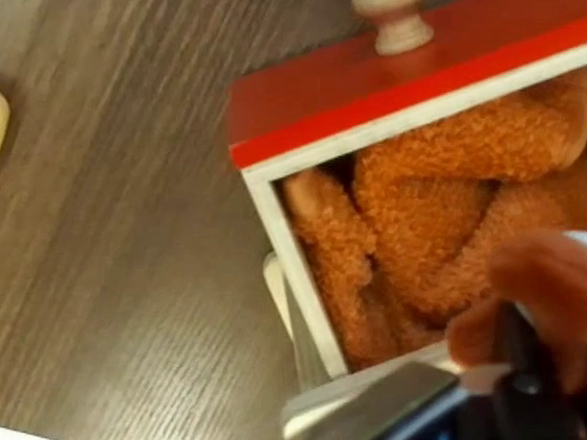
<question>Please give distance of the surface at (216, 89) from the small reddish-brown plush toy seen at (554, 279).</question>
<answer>174 mm</answer>
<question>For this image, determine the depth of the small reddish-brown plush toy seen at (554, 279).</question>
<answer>140 mm</answer>
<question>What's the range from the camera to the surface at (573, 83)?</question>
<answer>208 mm</answer>
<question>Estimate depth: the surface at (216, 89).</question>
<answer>285 mm</answer>
